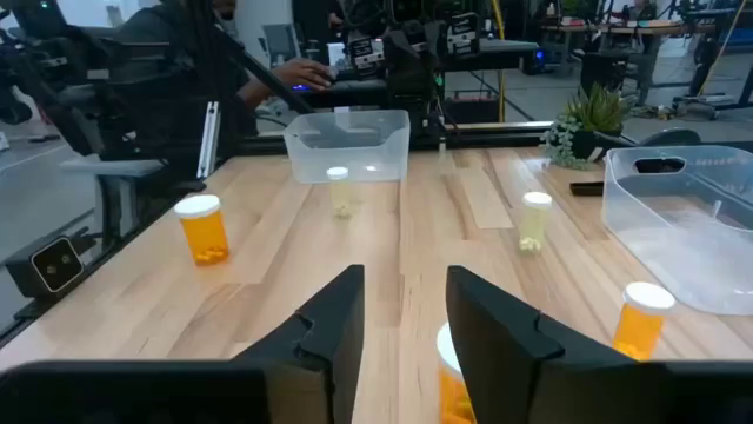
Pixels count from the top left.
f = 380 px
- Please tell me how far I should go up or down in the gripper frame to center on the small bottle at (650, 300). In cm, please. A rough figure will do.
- down 8 cm
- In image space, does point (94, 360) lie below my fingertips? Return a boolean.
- true
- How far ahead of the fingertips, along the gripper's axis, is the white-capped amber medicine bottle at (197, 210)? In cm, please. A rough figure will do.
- around 27 cm
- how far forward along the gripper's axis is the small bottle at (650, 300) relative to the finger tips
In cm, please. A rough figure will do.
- around 11 cm
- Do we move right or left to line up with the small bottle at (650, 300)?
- right
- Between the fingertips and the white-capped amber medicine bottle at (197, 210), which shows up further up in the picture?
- the white-capped amber medicine bottle at (197, 210)
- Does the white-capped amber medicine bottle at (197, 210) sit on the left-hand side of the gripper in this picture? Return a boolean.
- true
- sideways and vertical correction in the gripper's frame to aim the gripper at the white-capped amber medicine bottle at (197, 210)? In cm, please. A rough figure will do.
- left 19 cm, down 8 cm
